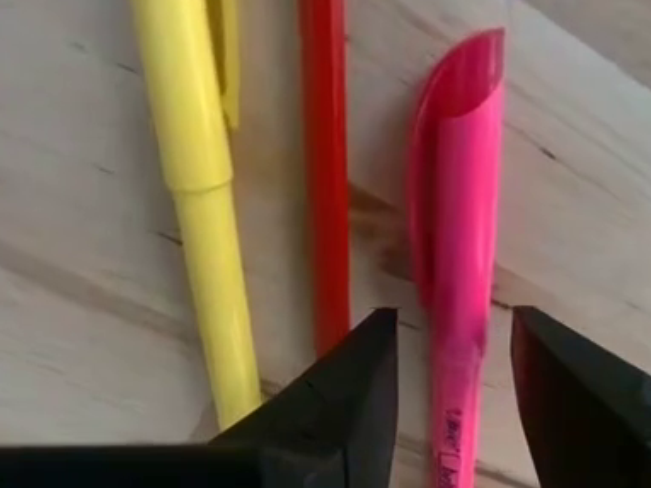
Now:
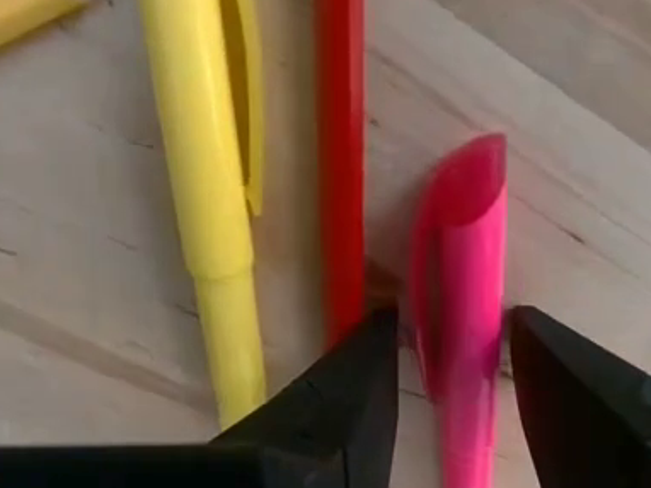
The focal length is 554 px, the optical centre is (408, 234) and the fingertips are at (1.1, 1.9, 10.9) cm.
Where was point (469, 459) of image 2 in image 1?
[459, 369]
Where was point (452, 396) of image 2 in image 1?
[444, 303]
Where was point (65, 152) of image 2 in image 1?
[46, 74]
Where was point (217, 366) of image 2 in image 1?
[198, 287]
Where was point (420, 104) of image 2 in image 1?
[395, 21]
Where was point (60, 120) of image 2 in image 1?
[40, 40]
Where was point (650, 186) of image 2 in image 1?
[617, 99]
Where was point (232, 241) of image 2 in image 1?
[210, 153]
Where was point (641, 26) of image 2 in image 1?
out of view
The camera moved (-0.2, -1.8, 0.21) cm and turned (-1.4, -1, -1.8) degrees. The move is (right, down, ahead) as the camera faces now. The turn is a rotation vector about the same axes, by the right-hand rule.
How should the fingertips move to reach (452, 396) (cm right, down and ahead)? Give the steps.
Match in image 1: (444, 303)
Lens distortion: small
Corrected for the turn = (444, 303) rotated by (1.4, 1, 1.8) degrees = (452, 291)
Parallax in y = 291 - 396 = -105 px
Pixels from centre = 291 - 234 = 57 px
Depth = (focal length * move down - pixels from centre * move ahead) / parallax = (554 * (-1.8) - 57 * 0.21) / (-105) = (-997.2 - 11.97) / (-105) = -1009.17 / (-105) = 9.6 cm
Right of the camera = (x - centre x) * depth / focal length = (452 - 408) * 9.6 / 554 = 0.8 cm
Down from the camera = (y - centre y) * depth / focal length = (396 - 234) * 9.6 / 554 = 2.8 cm
From the fingertips = (right, down, depth) - fingertips = (0.8, 2.8, 9.6) - (1.1, 1.9, 10.9) = (-0.3, 0.9, -1.3) cm
Is that point where the fingertips would close? yes
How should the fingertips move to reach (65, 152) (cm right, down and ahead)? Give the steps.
Match in image 1: (46, 74)
Lens distortion: small
Corrected for the turn = (46, 74) rotated by (1.4, 1, 1.8) degrees = (62, 50)
Parallax in y = 50 - 152 = -102 px
Pixels from centre = 50 - 234 = -184 px
Depth = (focal length * move down - pixels from centre * move ahead) / parallax = (554 * (-1.8) - (-184) * 0.21) / (-102) = (-997.2 - (-38.64)) / (-102) = -958.56 / (-102) = 9.4 cm
Right of the camera = (x - centre x) * depth / focal length = (65 - 408) * 9.4 / 554 = -5.8 cm
Down from the camera = (y - centre y) * depth / focal length = (152 - 234) * 9.4 / 554 = -1.4 cm
From the fingertips = (right, down, depth) - fingertips = (-5.8, -1.4, 9.4) - (1.1, 1.9, 10.9) = (-6.9, -3.3, -1.5) cm
Is that point where the fingertips would close? no
